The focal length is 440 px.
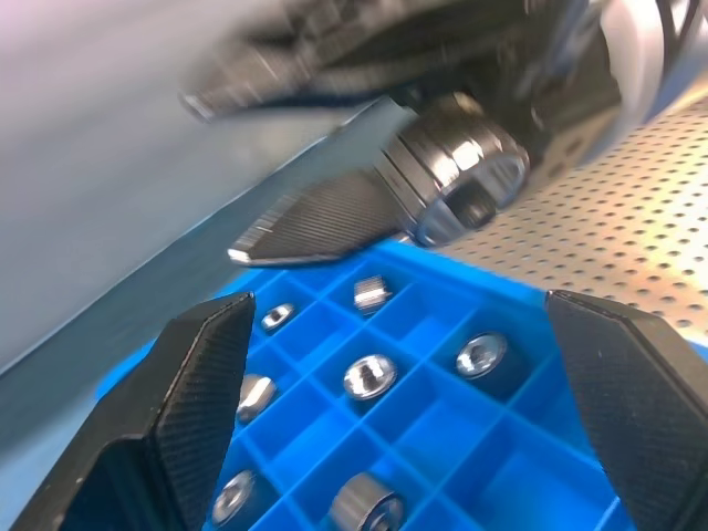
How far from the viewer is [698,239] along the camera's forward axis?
0.992 feet

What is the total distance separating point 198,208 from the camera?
635 millimetres

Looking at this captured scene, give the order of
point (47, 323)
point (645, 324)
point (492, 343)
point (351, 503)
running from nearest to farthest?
point (645, 324)
point (351, 503)
point (492, 343)
point (47, 323)

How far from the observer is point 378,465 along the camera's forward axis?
0.24 metres

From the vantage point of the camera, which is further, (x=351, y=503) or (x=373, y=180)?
(x=351, y=503)

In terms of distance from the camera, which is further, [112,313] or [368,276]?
[112,313]

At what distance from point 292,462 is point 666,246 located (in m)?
0.30

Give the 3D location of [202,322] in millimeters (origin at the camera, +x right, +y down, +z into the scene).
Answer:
(-28, 10, 80)

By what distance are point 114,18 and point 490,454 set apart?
580mm

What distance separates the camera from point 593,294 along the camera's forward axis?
0.30 meters

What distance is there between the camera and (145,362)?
2.77 inches

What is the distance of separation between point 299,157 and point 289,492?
0.60 metres

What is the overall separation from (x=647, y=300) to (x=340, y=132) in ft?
1.98

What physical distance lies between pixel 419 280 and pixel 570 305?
0.24 m

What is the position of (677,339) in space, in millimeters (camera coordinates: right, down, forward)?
(56, 12, 73)

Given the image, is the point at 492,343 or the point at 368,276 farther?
the point at 368,276

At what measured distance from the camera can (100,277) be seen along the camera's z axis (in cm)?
56.2

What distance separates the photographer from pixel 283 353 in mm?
335

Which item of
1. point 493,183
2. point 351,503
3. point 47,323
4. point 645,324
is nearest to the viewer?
point 645,324

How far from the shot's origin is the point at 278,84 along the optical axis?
3.57 inches

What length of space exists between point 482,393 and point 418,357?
1.70 inches

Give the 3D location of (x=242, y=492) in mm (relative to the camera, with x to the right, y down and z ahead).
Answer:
(-63, 127, 245)

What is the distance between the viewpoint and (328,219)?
4.91 inches
